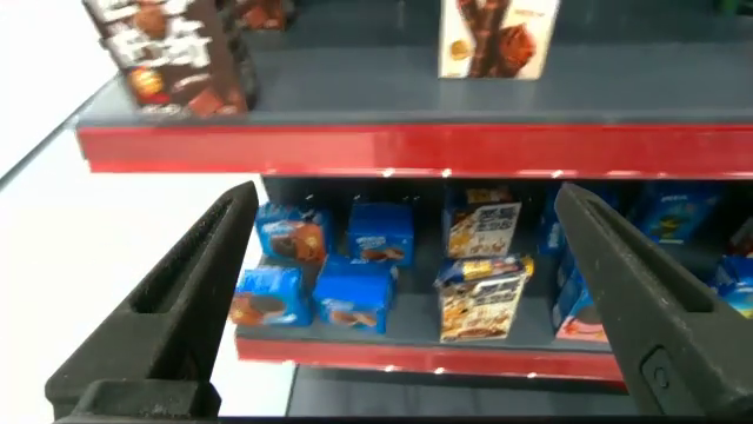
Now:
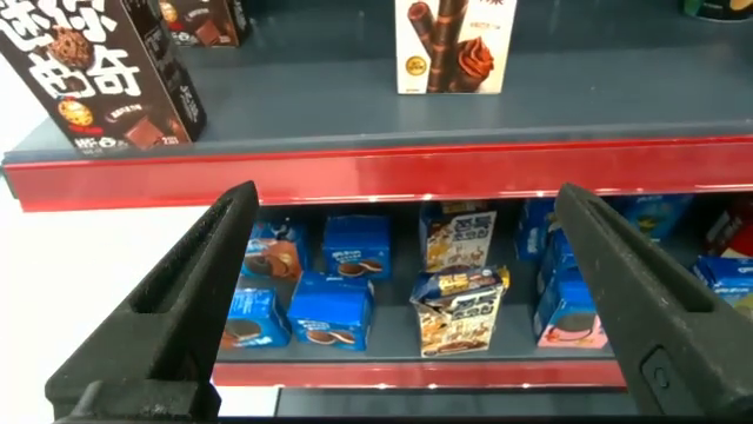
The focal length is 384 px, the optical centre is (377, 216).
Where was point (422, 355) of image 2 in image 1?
[442, 340]
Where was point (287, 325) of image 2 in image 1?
[311, 306]
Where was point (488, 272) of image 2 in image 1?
[512, 260]
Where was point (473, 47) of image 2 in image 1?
[516, 33]
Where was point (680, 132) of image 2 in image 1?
[714, 119]
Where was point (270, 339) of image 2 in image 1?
[295, 317]
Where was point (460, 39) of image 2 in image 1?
[504, 25]
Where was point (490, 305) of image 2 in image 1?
[512, 292]
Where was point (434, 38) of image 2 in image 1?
[480, 23]
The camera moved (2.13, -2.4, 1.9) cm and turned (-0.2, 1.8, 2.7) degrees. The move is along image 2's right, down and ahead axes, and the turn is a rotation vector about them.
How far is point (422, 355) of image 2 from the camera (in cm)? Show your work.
In image 1: (442, 340)
Lens distortion: small
Without the rotation = (442, 340) rotated by (0.2, -1.8, -2.7) degrees = (435, 335)
Shift in y = 335 - 355 = -20 px
Pixels from centre = 335 - 216 = 119 px
Depth = (focal length × move down - pixels from centre × move ahead) / shift = (384 × (-2.4) - 119 × 1.9) / (-20) = (-921.6 - 226.1) / (-20) = -1147.7 / (-20) = 57.4 cm
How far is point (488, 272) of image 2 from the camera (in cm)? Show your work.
In image 1: (512, 260)
Lens distortion: small
Without the rotation = (512, 260) rotated by (0.2, -1.8, -2.7) degrees = (500, 252)
Shift in y = 252 - 272 = -20 px
Pixels from centre = 252 - 216 = 36 px
Depth = (focal length × move down - pixels from centre × move ahead) / shift = (384 × (-2.4) - 36 × 1.9) / (-20) = (-921.6 - 68.4) / (-20) = -990 / (-20) = 49.5 cm
